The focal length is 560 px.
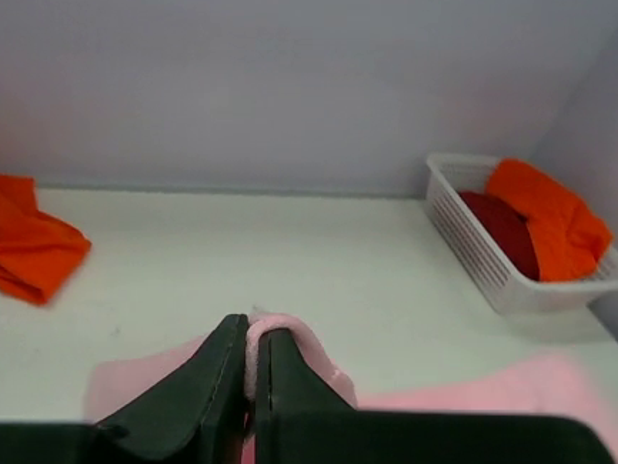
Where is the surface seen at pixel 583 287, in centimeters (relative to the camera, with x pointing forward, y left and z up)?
(87.4, -41.8, -8.6)

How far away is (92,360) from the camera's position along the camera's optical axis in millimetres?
627

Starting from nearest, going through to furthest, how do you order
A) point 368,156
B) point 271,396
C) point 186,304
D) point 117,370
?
point 271,396
point 117,370
point 186,304
point 368,156

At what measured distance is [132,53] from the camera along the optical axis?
30.31 inches

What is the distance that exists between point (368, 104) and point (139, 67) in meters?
0.383

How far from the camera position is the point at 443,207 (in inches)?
39.77

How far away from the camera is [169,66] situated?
800 millimetres

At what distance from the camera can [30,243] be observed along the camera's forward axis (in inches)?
26.76

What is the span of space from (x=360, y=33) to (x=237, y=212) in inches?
13.21

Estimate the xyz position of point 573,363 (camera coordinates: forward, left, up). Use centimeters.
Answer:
(87.8, -40.9, -20.5)

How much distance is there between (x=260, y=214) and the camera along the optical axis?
0.931m

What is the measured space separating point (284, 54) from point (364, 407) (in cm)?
52.1

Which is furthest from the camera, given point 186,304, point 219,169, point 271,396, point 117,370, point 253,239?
point 219,169

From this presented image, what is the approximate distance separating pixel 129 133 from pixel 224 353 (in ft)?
2.609

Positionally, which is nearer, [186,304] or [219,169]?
[186,304]

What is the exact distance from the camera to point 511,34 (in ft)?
3.173

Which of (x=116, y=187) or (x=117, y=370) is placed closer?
(x=117, y=370)

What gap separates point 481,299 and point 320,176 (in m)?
0.352

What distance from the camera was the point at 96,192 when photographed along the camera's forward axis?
85.5cm

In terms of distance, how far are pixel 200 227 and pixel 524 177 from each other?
1.985 ft

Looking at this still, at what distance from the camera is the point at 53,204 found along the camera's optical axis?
0.803 meters

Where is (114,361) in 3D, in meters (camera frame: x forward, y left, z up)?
(0.635, 0.229, -0.153)

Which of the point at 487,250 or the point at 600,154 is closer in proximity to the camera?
the point at 487,250
